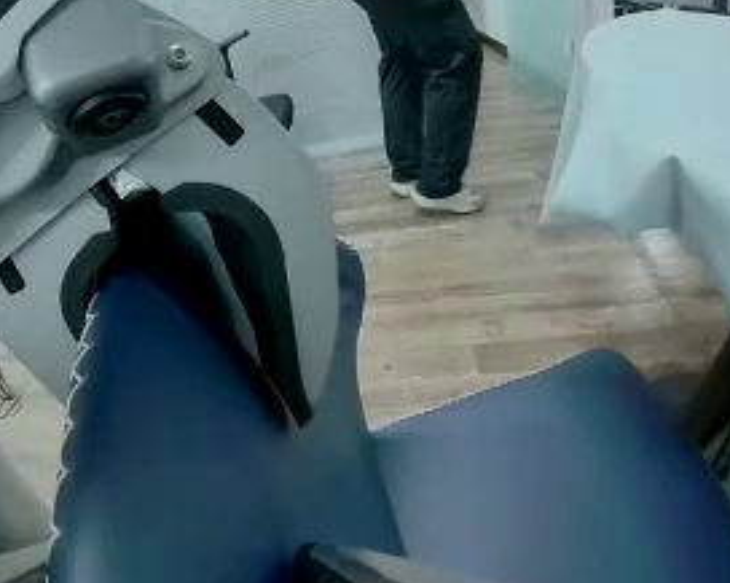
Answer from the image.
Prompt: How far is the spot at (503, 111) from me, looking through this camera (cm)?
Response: Close to 227.3 centimetres.

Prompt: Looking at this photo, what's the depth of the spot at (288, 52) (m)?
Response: 1.774 metres or so.

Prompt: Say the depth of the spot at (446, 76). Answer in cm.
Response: 137.8 centimetres.

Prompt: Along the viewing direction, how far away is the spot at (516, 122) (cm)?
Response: 215.2 centimetres or so.

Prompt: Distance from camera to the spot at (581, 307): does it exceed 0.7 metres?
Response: yes

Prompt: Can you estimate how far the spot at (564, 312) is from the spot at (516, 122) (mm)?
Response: Straight line: 1354 millimetres.

